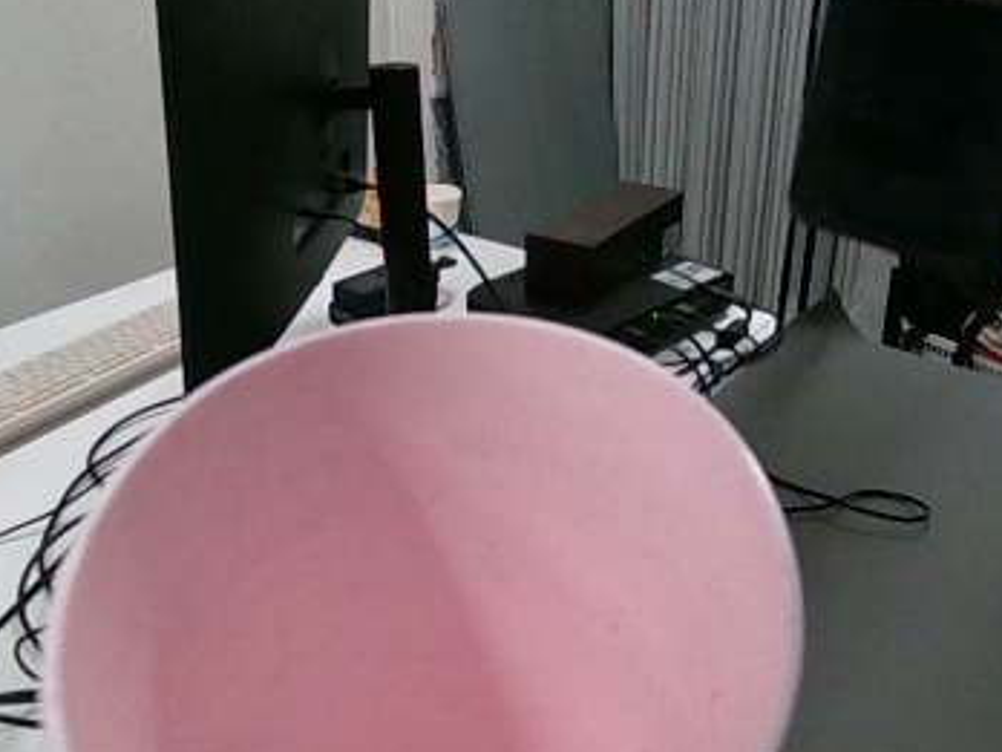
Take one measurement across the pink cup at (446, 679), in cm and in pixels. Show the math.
Real size ≈ 6.9 cm
Edge pixels: (47, 679), (796, 679)
Size in pixels = 796 − 47 = 749 px
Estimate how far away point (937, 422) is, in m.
1.041
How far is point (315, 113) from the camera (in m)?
0.905
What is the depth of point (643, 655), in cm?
14.9
